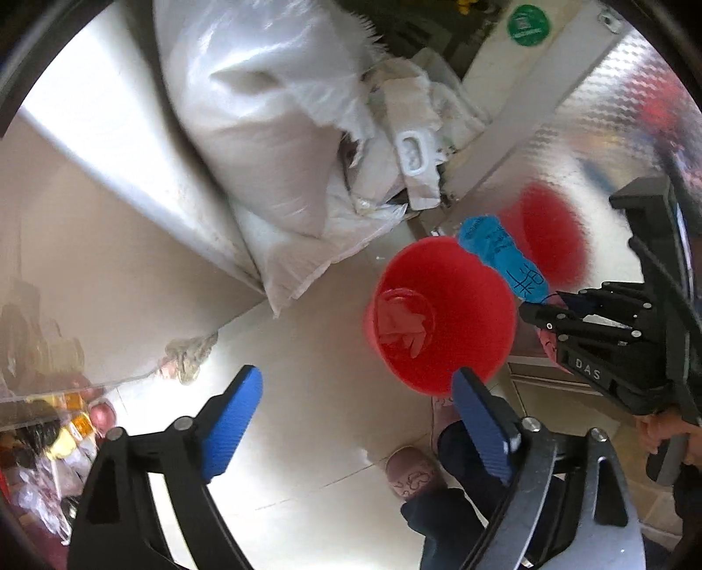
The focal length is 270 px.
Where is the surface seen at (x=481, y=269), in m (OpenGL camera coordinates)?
(0.186, 0.040, -0.363)

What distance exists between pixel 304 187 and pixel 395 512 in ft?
2.326

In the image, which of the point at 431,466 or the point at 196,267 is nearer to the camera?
the point at 196,267

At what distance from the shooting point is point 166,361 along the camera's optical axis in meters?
0.467

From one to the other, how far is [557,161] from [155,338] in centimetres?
56.6

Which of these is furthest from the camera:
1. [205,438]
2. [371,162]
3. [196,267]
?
[371,162]

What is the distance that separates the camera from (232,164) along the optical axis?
0.689 feet

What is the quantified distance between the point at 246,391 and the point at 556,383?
0.488m

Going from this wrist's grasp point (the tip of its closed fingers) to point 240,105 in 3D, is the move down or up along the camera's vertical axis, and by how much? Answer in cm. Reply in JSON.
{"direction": "up", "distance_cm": 17.0}

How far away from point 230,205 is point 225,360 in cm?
33.7

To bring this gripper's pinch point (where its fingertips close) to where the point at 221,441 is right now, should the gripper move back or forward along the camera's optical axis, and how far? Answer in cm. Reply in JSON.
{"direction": "back", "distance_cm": 5.5}

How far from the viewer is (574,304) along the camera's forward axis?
149 mm

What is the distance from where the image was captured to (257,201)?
0.964 ft

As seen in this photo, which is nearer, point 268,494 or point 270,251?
point 270,251

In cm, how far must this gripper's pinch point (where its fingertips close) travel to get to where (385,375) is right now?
43.8

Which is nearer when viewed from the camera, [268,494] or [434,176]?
[434,176]

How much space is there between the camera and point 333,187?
1.340 ft

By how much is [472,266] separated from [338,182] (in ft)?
0.818

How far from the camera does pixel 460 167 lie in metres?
0.336

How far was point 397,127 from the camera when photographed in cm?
29.7

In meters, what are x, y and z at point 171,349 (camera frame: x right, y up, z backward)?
(-0.344, -0.099, -0.411)

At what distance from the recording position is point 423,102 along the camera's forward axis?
0.847ft

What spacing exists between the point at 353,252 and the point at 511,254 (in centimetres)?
29.8

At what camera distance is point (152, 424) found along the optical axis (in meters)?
0.464

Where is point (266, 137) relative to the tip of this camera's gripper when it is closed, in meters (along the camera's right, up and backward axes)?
(-0.073, 0.167, -0.055)

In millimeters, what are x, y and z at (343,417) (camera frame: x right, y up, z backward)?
(-24, -254, -523)

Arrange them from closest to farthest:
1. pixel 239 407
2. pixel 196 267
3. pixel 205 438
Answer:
pixel 205 438 < pixel 239 407 < pixel 196 267
